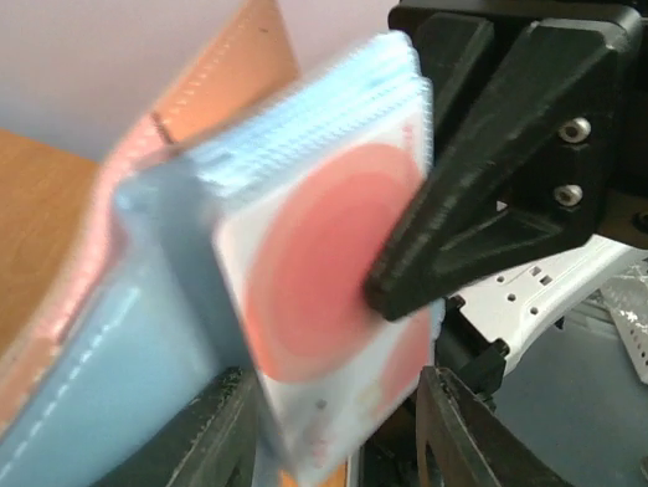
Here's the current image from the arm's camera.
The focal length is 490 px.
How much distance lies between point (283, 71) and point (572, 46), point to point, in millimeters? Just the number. 62
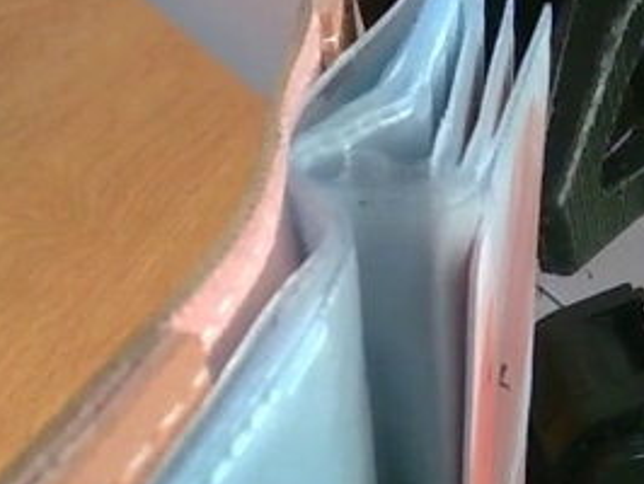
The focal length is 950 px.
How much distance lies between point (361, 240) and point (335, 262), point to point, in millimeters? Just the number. 4
